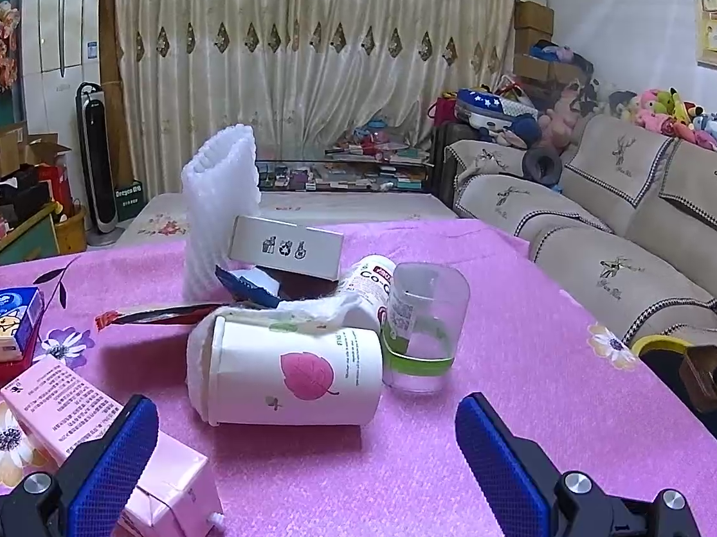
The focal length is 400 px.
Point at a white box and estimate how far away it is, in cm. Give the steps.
Pixel: (287, 248)
Opposite edges: (232, 236), (340, 257)
Apparent span = √((340 − 232)² + (257 − 236)²) = 110 px
Real span ≈ 7.1 cm
Distance = focal length × real span / apparent span = 400 × 7.1 / 110 = 25.8 cm
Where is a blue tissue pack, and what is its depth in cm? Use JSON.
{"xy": [4, 322], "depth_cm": 23.8}
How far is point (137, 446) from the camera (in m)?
0.093
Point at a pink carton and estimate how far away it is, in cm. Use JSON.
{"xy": [168, 484], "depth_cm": 13.1}
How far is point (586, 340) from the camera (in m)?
0.281
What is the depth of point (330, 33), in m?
2.212
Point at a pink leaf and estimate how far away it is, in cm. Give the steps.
Pixel: (293, 374)
Opposite edges: (283, 376), (334, 376)
Apparent span = 334 − 283 = 51 px
Real span ≈ 2.4 cm
Distance = focal length × real span / apparent span = 400 × 2.4 / 51 = 18.8 cm
